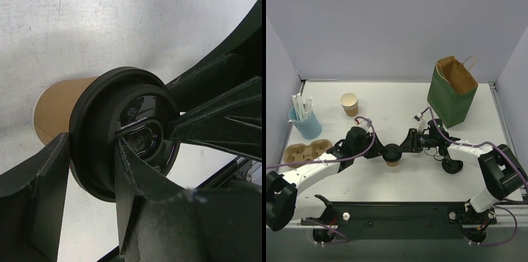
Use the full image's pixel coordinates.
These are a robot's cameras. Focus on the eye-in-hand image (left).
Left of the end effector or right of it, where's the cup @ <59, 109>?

My answer: left.

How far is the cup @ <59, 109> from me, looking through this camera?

I'd say 18.6 cm.

